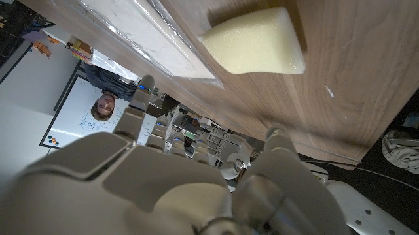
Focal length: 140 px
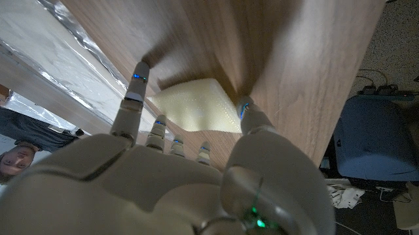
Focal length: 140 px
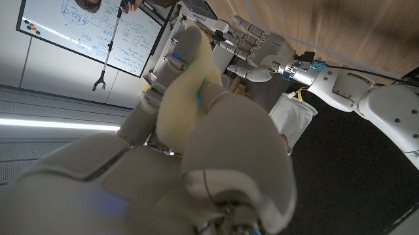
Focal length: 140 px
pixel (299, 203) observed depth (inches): 62
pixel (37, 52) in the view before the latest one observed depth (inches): 8
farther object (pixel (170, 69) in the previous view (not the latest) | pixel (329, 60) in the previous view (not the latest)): pixel (170, 69) in the previous view (not the latest)
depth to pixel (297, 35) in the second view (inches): 4
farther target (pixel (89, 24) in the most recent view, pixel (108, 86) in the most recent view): pixel (108, 86) in the most recent view
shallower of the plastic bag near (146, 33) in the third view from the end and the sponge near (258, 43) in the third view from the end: sponge
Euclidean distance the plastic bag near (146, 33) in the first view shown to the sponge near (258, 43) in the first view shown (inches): 8
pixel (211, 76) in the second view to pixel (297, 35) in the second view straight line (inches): 3
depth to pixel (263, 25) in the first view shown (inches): 5
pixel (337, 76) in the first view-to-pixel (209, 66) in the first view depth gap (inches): 4
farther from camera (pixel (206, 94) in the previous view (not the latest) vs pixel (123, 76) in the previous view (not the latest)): pixel (123, 76) in the previous view (not the latest)
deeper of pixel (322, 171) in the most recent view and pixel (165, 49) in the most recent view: pixel (165, 49) in the most recent view
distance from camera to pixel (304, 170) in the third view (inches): 62
